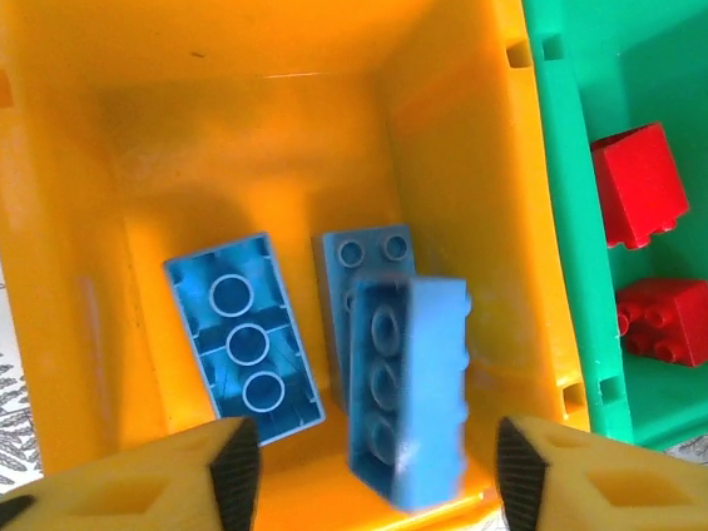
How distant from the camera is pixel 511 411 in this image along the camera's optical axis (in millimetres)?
143

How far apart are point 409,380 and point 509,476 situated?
4.5 centimetres

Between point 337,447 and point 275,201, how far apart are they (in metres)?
0.095

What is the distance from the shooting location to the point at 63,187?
97 mm

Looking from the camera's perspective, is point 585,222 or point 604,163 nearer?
point 585,222

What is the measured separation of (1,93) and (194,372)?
10.8cm

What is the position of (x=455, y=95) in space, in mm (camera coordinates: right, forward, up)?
(29, 137, 48)

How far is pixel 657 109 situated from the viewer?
8.02 inches

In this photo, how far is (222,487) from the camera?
76 mm

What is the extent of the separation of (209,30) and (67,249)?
72 millimetres

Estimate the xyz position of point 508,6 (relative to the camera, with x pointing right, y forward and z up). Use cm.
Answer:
(3.8, 11.7, 6.3)

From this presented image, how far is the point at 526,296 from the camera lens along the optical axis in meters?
0.125

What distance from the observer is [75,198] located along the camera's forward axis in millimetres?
106

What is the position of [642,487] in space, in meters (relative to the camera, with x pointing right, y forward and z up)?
(0.042, 0.069, -0.032)

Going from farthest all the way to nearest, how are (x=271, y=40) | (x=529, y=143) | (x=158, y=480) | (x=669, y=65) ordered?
(x=669, y=65) > (x=271, y=40) > (x=529, y=143) > (x=158, y=480)

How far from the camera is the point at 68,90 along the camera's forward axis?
119 mm

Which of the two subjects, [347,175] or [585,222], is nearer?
[585,222]

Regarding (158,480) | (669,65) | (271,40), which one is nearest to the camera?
(158,480)

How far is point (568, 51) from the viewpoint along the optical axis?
4.76 inches

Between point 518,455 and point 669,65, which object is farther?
point 669,65

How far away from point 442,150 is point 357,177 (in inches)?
1.72

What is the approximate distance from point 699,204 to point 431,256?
0.396ft

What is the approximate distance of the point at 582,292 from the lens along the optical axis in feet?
0.402
